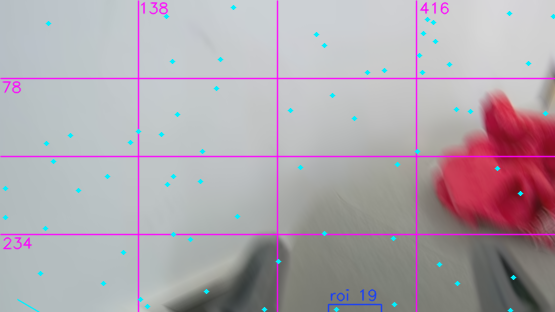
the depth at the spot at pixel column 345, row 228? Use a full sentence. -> From the lens, the spot at pixel column 345, row 228 is about 0.47 metres away.
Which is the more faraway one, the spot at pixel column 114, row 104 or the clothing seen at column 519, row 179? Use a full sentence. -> In this photo, of the spot at pixel column 114, row 104 and the clothing seen at column 519, row 179, the more distant one is the spot at pixel column 114, row 104.
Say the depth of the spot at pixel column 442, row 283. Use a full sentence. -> The spot at pixel column 442, row 283 lies at roughly 0.39 metres from the camera.
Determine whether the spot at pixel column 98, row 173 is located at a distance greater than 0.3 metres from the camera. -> Yes
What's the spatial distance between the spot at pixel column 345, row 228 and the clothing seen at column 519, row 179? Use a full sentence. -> A string stretched from the spot at pixel column 345, row 228 to the clothing seen at column 519, row 179 would measure 0.18 metres.
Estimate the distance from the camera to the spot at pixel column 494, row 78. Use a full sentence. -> The estimated depth of the spot at pixel column 494, row 78 from the camera is 1.18 metres.
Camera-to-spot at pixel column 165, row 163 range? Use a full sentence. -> The z-distance from the camera to the spot at pixel column 165, row 163 is 0.62 metres.
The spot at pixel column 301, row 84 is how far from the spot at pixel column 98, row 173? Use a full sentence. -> The distance separating the spot at pixel column 98, row 173 and the spot at pixel column 301, row 84 is roughly 0.32 metres.
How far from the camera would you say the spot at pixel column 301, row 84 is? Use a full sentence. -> The depth at the spot at pixel column 301, row 84 is 0.73 metres.
